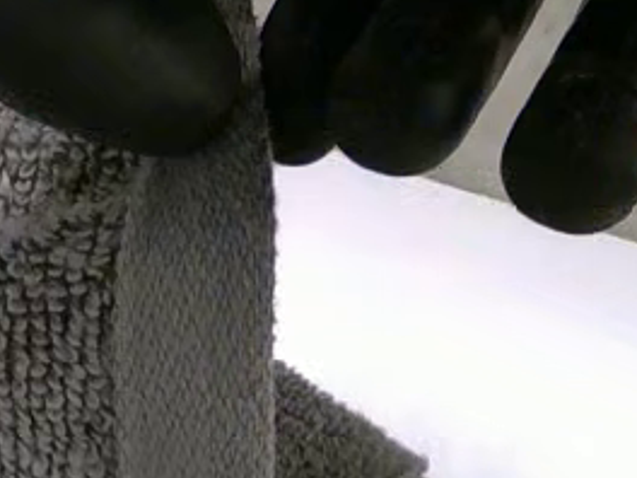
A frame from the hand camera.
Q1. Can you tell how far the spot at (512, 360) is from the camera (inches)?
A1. ~16.8 inches.

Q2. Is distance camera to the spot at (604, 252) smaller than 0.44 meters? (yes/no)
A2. No.

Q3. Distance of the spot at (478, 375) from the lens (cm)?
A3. ~40.8 centimeters.

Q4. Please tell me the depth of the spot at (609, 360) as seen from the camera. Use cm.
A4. ~45.1 centimeters.

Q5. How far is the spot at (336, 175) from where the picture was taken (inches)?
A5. ~23.9 inches.

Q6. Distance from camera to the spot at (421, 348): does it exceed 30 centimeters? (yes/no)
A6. Yes.

